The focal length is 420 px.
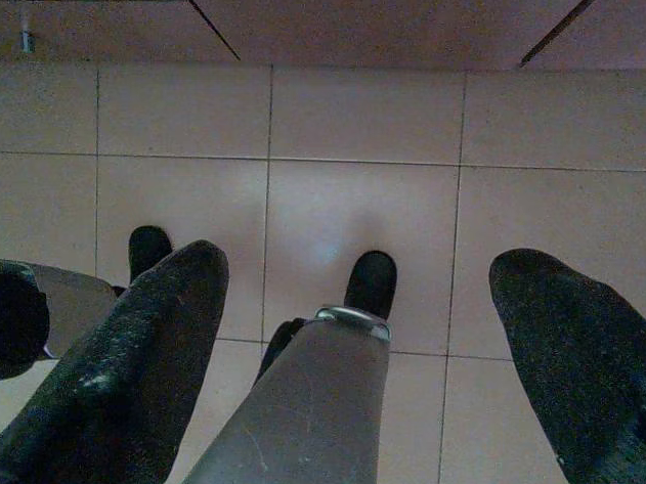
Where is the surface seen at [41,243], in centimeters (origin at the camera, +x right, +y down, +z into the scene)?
(-48.2, 0.1, 70.2)

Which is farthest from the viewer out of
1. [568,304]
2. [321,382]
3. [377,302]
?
[377,302]

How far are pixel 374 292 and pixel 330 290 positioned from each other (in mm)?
78

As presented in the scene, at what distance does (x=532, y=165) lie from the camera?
2.019 ft

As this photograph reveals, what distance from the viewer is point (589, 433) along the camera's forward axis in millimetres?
67

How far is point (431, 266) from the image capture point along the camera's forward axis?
0.64 metres

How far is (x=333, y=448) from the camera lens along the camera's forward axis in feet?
0.50

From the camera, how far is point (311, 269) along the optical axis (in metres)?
0.66

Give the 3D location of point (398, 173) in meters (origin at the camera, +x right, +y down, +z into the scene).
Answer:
(0.116, -0.107, 0.636)

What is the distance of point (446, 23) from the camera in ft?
1.46

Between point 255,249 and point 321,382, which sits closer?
point 321,382

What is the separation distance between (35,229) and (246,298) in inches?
15.12

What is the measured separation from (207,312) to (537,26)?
50.6 centimetres

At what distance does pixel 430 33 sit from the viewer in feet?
1.56

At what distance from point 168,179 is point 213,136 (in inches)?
4.04

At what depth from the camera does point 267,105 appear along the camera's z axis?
64.5cm

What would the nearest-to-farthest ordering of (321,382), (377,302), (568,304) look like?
(568,304) < (321,382) < (377,302)

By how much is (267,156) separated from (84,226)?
335 millimetres

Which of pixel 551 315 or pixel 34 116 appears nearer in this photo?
pixel 551 315

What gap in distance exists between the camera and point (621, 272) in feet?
2.03

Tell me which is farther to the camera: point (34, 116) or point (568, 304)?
point (34, 116)

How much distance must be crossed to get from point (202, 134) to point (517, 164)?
1.611ft

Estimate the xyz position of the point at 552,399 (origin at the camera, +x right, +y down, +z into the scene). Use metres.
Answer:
(0.042, 0.029, 0.077)
